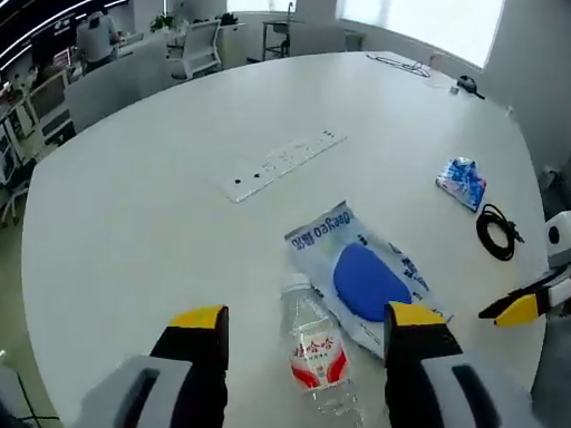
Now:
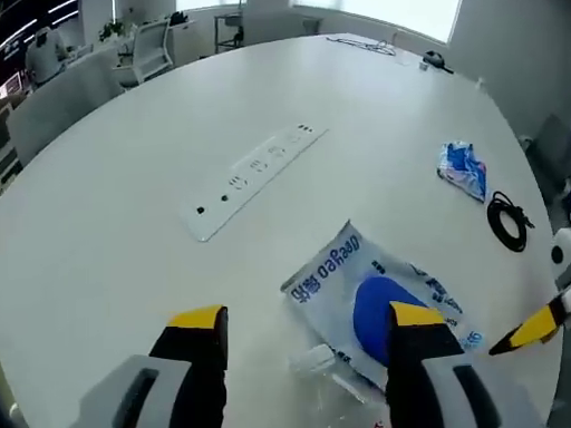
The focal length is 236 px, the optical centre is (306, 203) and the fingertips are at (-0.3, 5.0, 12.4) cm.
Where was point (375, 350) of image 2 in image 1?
[347, 298]
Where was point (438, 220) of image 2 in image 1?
[426, 218]
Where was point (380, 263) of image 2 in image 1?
[364, 237]
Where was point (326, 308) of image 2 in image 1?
[315, 257]
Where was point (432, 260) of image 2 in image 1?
[412, 247]
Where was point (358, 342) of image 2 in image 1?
[334, 287]
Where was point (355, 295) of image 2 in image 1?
[339, 255]
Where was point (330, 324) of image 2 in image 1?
[315, 269]
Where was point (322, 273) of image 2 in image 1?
[317, 233]
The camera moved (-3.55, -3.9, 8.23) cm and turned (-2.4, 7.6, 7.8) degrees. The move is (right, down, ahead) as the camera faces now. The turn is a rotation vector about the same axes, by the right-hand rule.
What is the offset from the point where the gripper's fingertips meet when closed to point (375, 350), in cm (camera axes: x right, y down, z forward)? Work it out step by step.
In image 1: (347, 298)
Lens distortion: too large to triangulate
Depth by eye ~ 16.7 cm
Right of the camera ~ 5.9 cm
Down from the camera ~ 12.6 cm
Offset = (right, down, depth) - fingertips = (5.9, 12.6, 16.7) - (-0.3, 5.0, 12.4) = (6.2, 7.6, 4.3) cm
Is that point where the fingertips would close? no
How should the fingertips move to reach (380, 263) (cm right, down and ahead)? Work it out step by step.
In image 1: (364, 237)
Lens distortion: small
Corrected for the turn = (364, 237) rotated by (2.4, -7.6, -7.8) degrees = (335, 220)
Parallax in x = 335 - 380 = -45 px
Pixels from centre = 335 - 306 = 29 px
Depth = (focal length * move right - pixels from centre * move ahead) / parallax = (236 * (-3.55) - 29 * 8.23) / (-45) = (-837.8 - 238.67) / (-45) = -1076.47 / (-45) = 23.9 cm
Right of the camera ~ 8.0 cm
Down from the camera ~ 6.5 cm
Offset = (right, down, depth) - fingertips = (8.0, 6.5, 23.9) - (-0.3, 5.0, 12.4) = (8.3, 1.5, 11.5) cm
Is that point where the fingertips would close? no
